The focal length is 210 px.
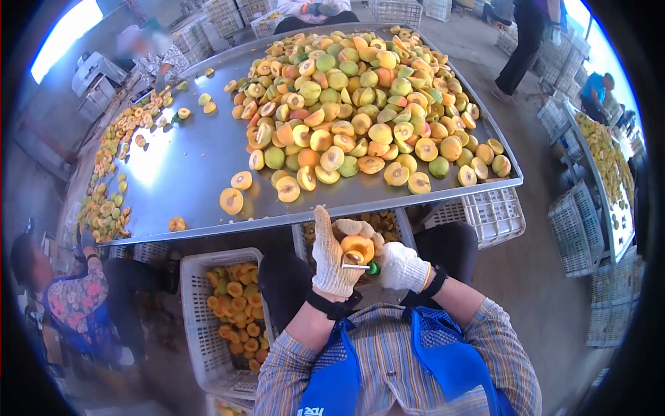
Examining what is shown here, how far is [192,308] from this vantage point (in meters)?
0.614

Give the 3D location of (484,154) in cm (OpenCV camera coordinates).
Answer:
(48.3, -15.8, 50.1)

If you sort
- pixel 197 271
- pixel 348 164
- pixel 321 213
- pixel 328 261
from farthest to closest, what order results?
pixel 197 271 > pixel 348 164 > pixel 321 213 > pixel 328 261

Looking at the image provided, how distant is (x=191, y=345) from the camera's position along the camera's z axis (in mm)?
532

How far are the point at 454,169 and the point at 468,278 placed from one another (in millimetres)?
320

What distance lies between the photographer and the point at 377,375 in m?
0.208

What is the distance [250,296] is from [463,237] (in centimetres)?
74.0

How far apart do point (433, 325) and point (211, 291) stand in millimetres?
853

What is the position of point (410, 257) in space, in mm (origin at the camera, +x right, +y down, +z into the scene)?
(152, 92, 356)

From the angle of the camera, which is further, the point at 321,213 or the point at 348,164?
the point at 348,164

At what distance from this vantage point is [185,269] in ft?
2.124

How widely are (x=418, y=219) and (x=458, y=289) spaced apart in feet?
1.978

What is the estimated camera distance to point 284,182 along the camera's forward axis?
1.732 ft

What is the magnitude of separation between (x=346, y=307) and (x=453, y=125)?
590 millimetres

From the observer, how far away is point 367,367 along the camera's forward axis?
23.0cm

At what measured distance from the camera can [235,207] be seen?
532 millimetres

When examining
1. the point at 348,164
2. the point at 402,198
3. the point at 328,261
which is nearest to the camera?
the point at 328,261

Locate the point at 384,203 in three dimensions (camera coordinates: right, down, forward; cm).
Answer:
(13.3, -0.7, 47.2)

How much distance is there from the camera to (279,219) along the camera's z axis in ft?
1.579

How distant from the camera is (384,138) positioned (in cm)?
51.4

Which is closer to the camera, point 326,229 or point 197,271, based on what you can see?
point 326,229

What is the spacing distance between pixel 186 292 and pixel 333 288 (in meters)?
0.640
